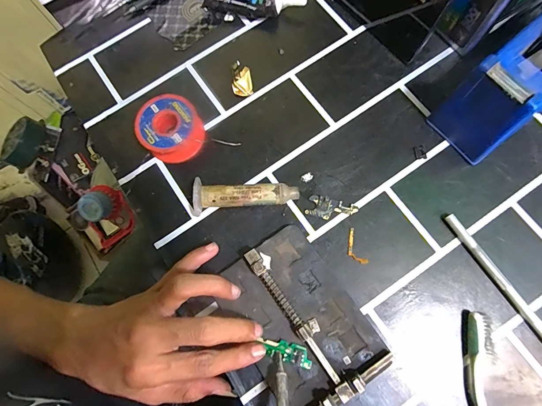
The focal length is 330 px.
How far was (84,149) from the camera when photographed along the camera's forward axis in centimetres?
99.7

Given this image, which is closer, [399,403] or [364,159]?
[399,403]

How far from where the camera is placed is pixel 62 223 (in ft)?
3.807

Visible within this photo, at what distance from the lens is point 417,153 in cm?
29.3

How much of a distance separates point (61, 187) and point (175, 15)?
86.7cm

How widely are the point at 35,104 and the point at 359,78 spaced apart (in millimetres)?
1081

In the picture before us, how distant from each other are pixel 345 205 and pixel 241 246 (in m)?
0.096

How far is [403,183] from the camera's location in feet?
0.940

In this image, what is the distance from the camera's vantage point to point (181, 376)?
0.225 m

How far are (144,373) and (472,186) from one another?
11.59 inches

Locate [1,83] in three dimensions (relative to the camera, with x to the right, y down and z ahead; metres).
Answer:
(-0.746, -0.331, 0.912)

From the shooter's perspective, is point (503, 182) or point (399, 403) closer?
point (399, 403)

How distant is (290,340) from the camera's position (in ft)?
0.830

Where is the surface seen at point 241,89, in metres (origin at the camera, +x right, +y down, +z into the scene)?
(-0.028, -0.107, 0.313)

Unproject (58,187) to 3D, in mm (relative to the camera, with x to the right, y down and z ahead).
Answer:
(-648, -46, 1005)

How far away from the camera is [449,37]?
311 millimetres

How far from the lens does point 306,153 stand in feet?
0.978

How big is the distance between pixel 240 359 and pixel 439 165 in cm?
23.0

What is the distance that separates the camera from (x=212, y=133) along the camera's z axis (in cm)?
30.5

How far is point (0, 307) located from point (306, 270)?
265 mm

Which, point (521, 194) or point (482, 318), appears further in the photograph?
point (521, 194)
